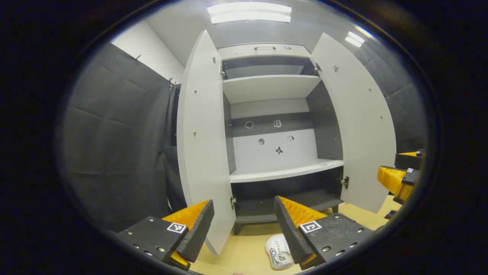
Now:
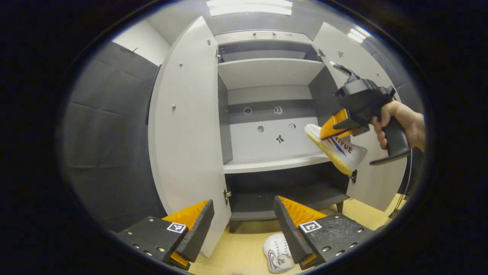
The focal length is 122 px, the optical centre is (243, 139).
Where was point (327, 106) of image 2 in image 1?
[323, 118]
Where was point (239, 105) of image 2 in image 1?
[241, 119]
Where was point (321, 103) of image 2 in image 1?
[318, 116]
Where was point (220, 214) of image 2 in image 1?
[225, 217]
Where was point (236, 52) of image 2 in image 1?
[238, 68]
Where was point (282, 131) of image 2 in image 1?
[281, 143]
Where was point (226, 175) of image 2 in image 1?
[232, 184]
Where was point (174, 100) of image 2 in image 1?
[194, 125]
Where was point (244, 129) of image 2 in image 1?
[246, 142]
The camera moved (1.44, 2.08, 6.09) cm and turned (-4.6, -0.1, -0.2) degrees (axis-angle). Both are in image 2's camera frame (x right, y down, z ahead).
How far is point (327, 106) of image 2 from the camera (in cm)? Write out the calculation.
In image 1: (323, 118)
Lens distortion: too large to triangulate
Depth by eye ≈ 51.3 cm
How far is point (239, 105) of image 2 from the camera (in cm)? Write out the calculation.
In image 1: (241, 119)
Lens distortion: too large to triangulate
Depth by eye ≈ 69.5 cm
